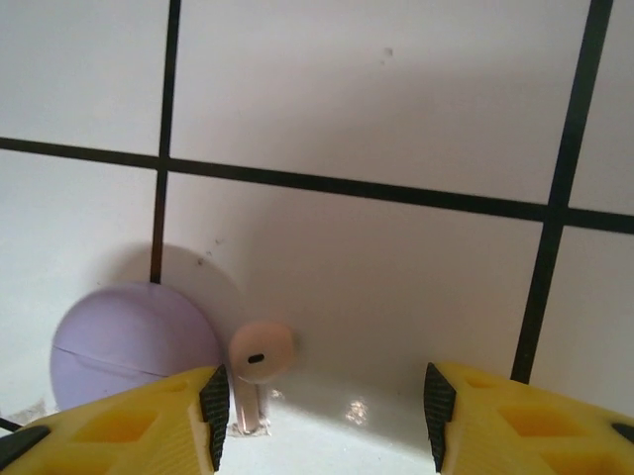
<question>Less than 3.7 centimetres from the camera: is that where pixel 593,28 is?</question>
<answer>No</answer>
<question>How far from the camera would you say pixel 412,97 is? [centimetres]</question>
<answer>~9.0 centimetres</answer>
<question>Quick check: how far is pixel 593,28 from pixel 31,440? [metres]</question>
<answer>~0.126 metres</answer>
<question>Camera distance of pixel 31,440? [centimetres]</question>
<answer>~6.1 centimetres</answer>
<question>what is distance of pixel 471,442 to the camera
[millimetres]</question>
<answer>~66 millimetres</answer>
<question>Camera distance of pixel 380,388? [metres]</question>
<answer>~0.099 metres</answer>
